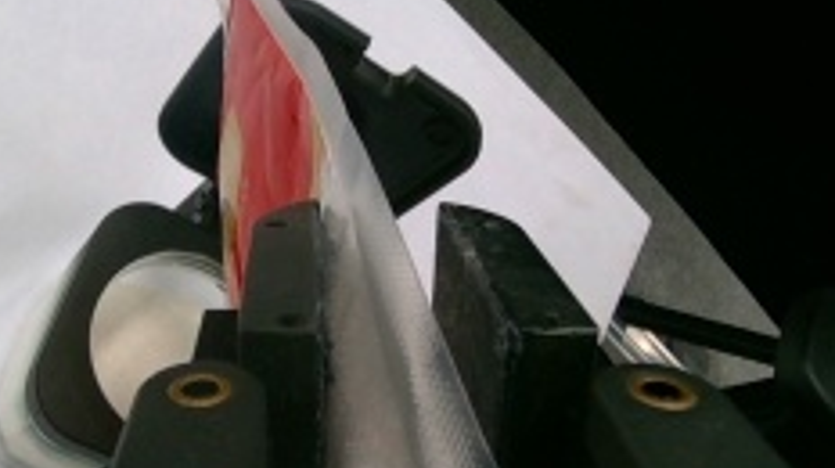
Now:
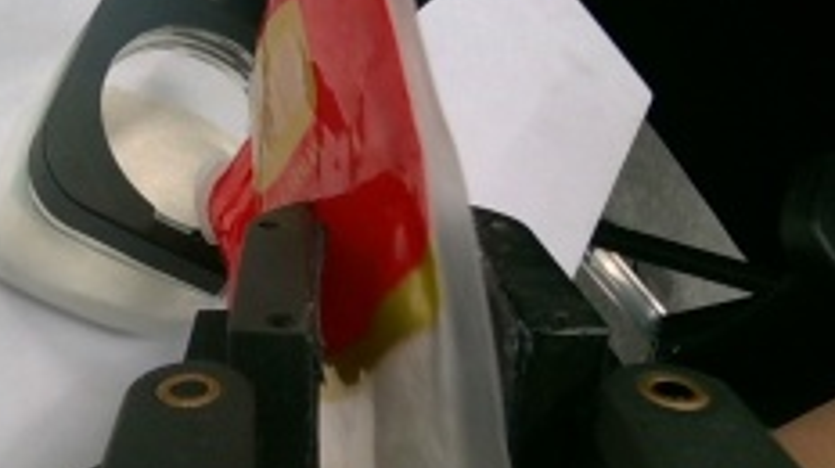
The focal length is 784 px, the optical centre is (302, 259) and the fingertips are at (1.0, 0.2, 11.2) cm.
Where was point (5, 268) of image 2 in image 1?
[11, 461]
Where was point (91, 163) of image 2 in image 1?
[77, 398]
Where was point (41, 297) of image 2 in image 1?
out of view
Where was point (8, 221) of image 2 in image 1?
[12, 427]
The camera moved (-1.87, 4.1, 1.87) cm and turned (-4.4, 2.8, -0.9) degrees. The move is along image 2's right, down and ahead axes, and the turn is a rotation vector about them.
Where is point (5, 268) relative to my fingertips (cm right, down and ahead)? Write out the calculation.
Same point in image 1: (11, 461)
Lens distortion: small
Corrected for the turn = (11, 461) rotated by (4.4, -2.8, 0.9) degrees = (-31, 396)
Disparity in y = 396 - 268 = 128 px
Pixels from centre = 396 - 259 = 137 px
Depth = (focal length * move down - pixels from centre * move ahead) / disparity = (784 * 4.1 - 137 * 1.87) / 128 = (3214.4 - 256.19) / 128 = 2958.21 / 128 = 23.1 cm
Right of the camera = (x - centre x) * depth / focal length = (5 - 302) * 23.1 / 784 = -8.8 cm
Down from the camera = (y - centre y) * depth / focal length = (268 - 259) * 23.1 / 784 = 0.3 cm
From the fingertips = (right, down, depth) - fingertips = (-8.8, 0.3, 23.1) - (1.0, 0.2, 11.2) = (-9.8, 0.1, 11.9) cm
Between the fingers? no
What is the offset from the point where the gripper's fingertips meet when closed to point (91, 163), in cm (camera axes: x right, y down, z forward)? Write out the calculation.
Same point in image 1: (77, 398)
Lens distortion: small
Corrected for the turn = (77, 398) rotated by (4.4, -2.8, 0.9) degrees = (36, 334)
Disparity in y = 334 - 163 = 171 px
Pixels from centre = 334 - 259 = 75 px
Depth = (focal length * move down - pixels from centre * move ahead) / disparity = (784 * 4.1 - 75 * 1.87) / 171 = (3214.4 - 140.25) / 171 = 3074.15 / 171 = 18.0 cm
Right of the camera = (x - centre x) * depth / focal length = (91 - 302) * 18.0 / 784 = -4.8 cm
Down from the camera = (y - centre y) * depth / focal length = (163 - 259) * 18.0 / 784 = -2.2 cm
From the fingertips = (right, down, depth) - fingertips = (-4.8, -2.2, 18.0) - (1.0, 0.2, 11.2) = (-5.8, -2.4, 6.8) cm
Between the fingers? no
